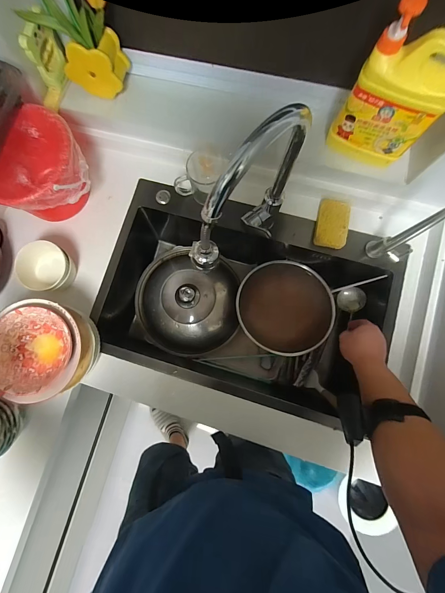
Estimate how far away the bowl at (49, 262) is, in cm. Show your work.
Edges: (13, 266), (76, 266)
Actual span ≈ 14.8 cm
Span in pixels = 76 - 13 = 63 px
Focal length ≈ 280 px
Depth = focal length × actual span / span in pixels = 280 × 14.8 / 63 = 65.8 cm
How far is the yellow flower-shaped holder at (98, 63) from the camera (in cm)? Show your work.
Edges: (106, 27), (107, 99)
Actual span ≈ 15.7 cm
Span in pixels = √((107 - 106)² + (99 - 27)²) = 72 px
Depth = focal length × actual span / span in pixels = 280 × 15.7 / 72 = 61.1 cm
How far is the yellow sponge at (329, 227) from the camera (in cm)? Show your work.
Edges: (336, 199), (327, 248)
Actual span ≈ 11.7 cm
Span in pixels = √((336 - 327)² + (248 - 199)²) = 50 px
Depth = focal length × actual span / span in pixels = 280 × 11.7 / 50 = 65.5 cm
